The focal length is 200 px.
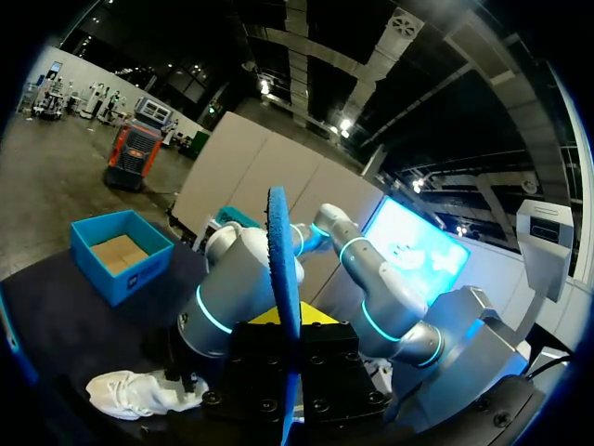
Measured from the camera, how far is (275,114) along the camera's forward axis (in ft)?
23.066

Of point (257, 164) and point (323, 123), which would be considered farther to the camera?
point (323, 123)

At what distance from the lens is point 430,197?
19.483 feet

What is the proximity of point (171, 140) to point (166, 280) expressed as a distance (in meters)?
6.928

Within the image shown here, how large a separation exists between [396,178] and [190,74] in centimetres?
858.1

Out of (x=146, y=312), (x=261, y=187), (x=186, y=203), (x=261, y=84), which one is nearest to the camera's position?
(x=146, y=312)

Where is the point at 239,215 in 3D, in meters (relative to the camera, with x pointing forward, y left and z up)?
(1.946, 0.567, 0.128)

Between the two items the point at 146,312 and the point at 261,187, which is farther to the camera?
the point at 261,187

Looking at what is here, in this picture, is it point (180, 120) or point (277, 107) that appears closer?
point (180, 120)

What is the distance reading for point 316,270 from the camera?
2.205 metres

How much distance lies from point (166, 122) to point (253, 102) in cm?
597.9

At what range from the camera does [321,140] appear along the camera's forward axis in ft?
23.404

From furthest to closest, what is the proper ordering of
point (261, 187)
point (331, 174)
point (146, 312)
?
point (261, 187) > point (331, 174) > point (146, 312)

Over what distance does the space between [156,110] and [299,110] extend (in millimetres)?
5824

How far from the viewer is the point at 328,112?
20.399 feet

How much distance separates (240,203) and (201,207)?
60.9cm

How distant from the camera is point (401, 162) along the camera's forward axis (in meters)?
5.921

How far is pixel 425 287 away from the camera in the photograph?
1501mm

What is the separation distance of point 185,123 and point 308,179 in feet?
19.950

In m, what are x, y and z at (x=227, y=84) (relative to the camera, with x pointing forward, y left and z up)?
(6.000, 2.722, 5.770)

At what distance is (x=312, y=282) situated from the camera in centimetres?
222.1

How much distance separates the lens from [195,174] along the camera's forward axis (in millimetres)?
2443

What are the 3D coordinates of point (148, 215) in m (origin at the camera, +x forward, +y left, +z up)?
(2.220, 2.102, 0.179)
